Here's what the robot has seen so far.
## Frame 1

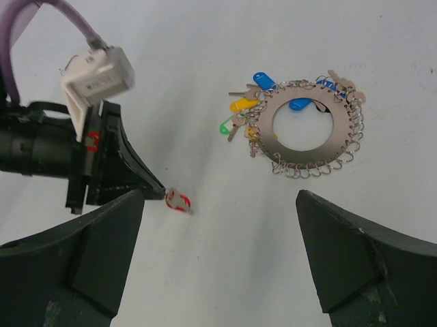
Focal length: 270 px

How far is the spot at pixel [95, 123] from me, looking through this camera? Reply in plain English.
Roughly 22.5 centimetres from the viewpoint.

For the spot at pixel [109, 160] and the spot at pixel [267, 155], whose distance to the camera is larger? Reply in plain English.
The spot at pixel [267, 155] is more distant.

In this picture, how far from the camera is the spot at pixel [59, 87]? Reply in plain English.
I'd estimate 57.8 centimetres.

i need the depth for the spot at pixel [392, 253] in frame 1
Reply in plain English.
I'd say 6.7 centimetres.

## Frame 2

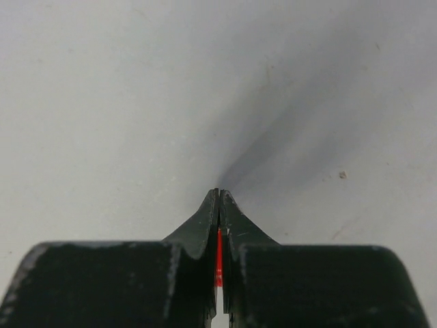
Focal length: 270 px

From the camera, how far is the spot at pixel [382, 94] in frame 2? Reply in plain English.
Maybe 13.8 centimetres.

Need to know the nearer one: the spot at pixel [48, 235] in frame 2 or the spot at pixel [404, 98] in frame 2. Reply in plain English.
The spot at pixel [404, 98] in frame 2 sits closer.

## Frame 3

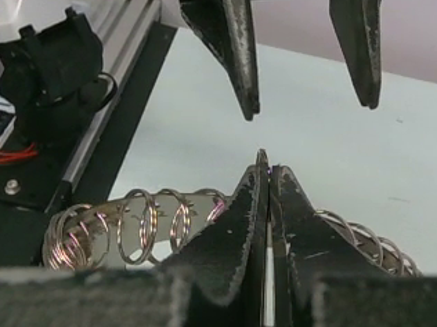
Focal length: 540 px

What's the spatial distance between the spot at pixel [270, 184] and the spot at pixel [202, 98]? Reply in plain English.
I'd say 57.0 centimetres.

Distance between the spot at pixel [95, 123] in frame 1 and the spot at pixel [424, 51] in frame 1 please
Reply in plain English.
I get 45.4 centimetres.

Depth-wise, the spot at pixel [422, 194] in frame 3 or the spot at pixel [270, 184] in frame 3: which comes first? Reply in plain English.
Should be the spot at pixel [270, 184] in frame 3.

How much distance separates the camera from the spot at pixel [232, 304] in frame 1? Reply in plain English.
Roughly 32.1 centimetres.

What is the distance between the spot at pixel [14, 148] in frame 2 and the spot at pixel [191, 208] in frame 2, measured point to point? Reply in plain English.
About 11.3 centimetres.

